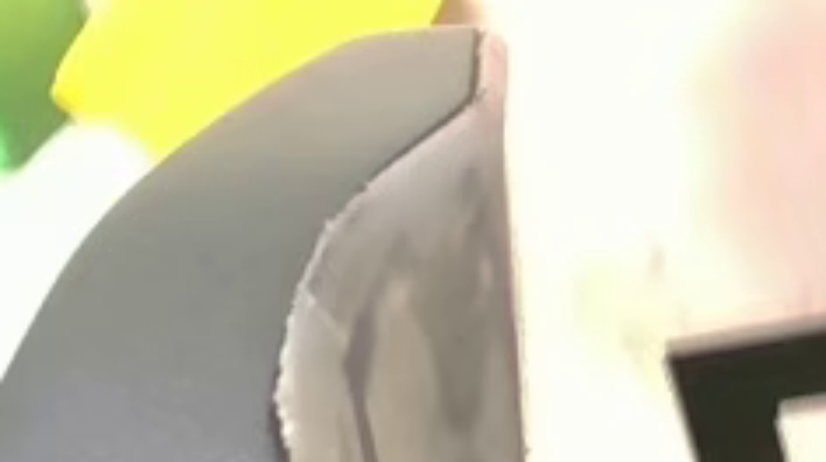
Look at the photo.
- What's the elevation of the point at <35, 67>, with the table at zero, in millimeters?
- 23 mm.
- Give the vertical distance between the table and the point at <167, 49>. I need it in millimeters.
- 41 mm.
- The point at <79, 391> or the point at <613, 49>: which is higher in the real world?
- The point at <79, 391>.
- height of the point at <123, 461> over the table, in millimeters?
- 162 mm.
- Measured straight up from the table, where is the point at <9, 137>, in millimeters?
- 37 mm.
